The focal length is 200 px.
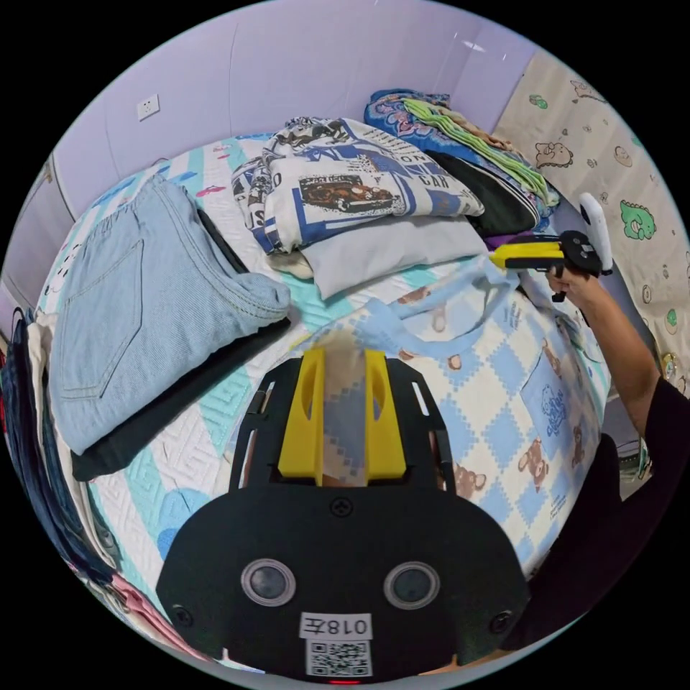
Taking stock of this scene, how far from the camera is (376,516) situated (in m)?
0.044

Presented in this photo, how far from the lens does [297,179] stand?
20.6cm

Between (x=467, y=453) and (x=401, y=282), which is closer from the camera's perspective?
(x=467, y=453)

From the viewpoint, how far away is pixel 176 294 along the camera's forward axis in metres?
0.168

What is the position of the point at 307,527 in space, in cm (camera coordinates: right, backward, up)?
(-1.0, -4.1, -4.7)

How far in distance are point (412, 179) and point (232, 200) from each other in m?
0.374

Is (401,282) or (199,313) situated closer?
(199,313)

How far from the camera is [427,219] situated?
0.986 feet

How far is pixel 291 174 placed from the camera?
206mm

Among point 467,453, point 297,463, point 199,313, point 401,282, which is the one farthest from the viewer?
point 401,282

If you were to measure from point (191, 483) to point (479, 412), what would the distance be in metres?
0.414

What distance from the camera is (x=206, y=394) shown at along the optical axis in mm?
215

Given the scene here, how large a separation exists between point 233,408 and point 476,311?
0.434 metres

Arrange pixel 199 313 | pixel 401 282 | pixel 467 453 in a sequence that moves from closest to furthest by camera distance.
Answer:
pixel 199 313 → pixel 467 453 → pixel 401 282

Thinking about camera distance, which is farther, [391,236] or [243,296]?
[391,236]

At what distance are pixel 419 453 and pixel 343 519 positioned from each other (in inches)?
1.46

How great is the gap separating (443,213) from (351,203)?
188 mm

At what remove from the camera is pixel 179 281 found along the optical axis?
0.172 metres

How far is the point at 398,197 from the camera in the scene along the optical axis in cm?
23.6

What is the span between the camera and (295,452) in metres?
0.067

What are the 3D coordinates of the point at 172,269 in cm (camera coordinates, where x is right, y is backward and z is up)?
(-20.9, -17.6, 9.8)

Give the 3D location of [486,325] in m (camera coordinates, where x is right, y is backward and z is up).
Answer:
(0.266, -0.332, 0.048)

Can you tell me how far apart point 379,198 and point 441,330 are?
8.71 inches
